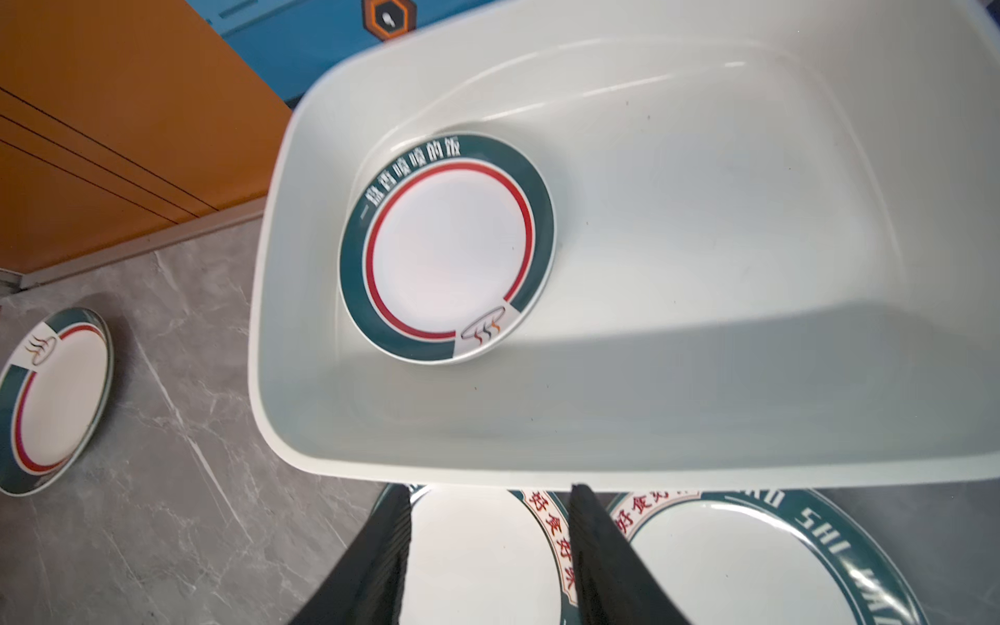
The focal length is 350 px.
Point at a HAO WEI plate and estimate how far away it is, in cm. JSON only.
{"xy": [449, 230], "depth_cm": 31.1}
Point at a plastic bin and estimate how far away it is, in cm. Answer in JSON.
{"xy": [758, 335], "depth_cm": 24.7}
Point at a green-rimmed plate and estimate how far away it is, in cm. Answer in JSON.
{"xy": [751, 556], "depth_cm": 22.3}
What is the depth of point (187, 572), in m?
0.329
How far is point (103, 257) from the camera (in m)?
0.494
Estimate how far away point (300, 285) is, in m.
0.303
